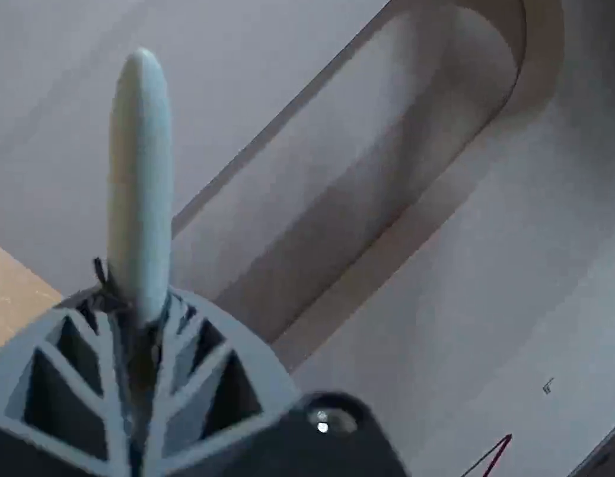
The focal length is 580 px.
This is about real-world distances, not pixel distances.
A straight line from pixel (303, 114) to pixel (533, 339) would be 1.87 m long.
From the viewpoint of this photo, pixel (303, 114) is 2.02 m away.
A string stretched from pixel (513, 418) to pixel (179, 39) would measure 2.82 m.
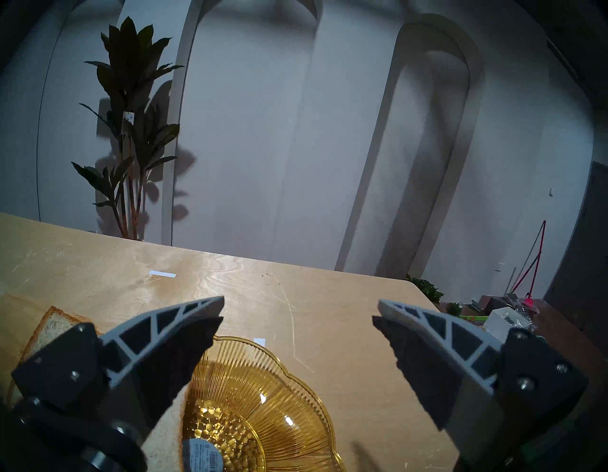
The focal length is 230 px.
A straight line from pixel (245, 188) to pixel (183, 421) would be 1.66 m long.
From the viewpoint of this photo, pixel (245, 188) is 1.70 m away.
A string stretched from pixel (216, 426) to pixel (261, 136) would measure 1.66 m.
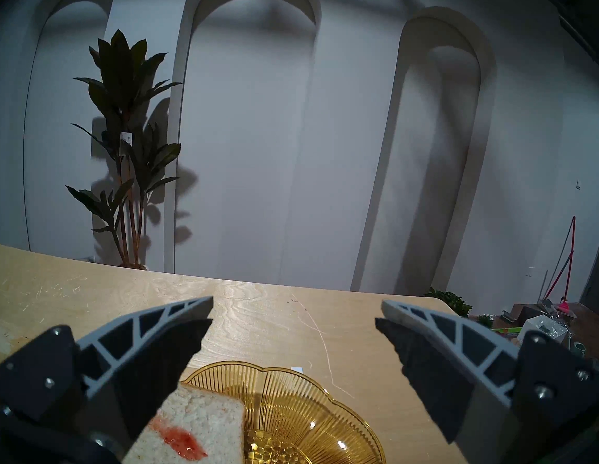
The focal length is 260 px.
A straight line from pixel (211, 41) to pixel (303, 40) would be 0.59 m long.
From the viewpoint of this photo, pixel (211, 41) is 1.45 m away.
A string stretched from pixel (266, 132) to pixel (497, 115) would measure 1.64 m.
